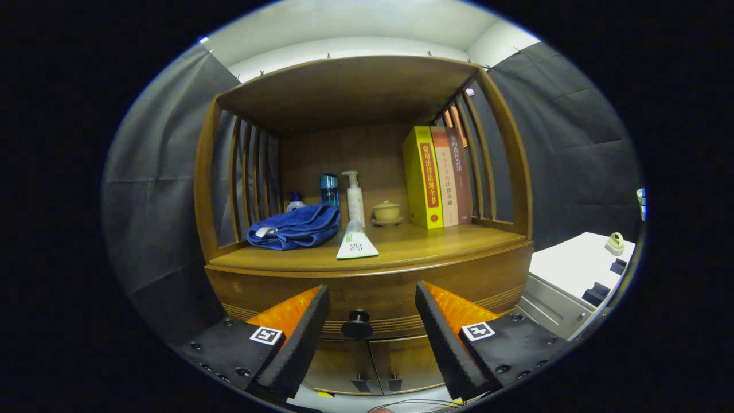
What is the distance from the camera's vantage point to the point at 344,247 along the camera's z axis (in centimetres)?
27.1

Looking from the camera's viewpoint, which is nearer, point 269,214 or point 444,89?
point 444,89

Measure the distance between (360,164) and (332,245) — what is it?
0.306 meters

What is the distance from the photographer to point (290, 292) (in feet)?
0.682

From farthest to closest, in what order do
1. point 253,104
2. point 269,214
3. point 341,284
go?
1. point 269,214
2. point 253,104
3. point 341,284

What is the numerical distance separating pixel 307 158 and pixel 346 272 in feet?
1.495

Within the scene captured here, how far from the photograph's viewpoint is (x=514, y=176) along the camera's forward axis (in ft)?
0.783

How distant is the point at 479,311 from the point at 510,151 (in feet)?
0.954

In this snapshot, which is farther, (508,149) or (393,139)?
(393,139)

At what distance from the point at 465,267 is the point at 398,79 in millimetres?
416

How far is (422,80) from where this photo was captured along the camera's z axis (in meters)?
0.294

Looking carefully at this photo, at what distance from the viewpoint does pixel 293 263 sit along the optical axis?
0.779 feet

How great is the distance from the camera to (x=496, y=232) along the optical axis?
0.930 feet

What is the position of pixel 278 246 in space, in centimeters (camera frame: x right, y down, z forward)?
(-17.4, 7.1, 31.7)

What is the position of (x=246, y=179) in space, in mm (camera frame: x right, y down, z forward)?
(-326, -104, 402)

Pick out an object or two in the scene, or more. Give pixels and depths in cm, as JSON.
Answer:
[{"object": "blue bottle", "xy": [329, 190], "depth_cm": 50.4}, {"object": "tube", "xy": [356, 241], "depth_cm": 28.5}, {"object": "wooden cabinet", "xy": [367, 172], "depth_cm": 53.3}, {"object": "small lidded cup", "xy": [386, 212], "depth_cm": 48.6}, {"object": "white pump bottle", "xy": [355, 197], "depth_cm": 51.9}, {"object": "crumpled blue towel", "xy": [295, 228], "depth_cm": 33.0}]

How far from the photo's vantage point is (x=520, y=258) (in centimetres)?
20.8

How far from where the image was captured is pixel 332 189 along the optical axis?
0.506 metres
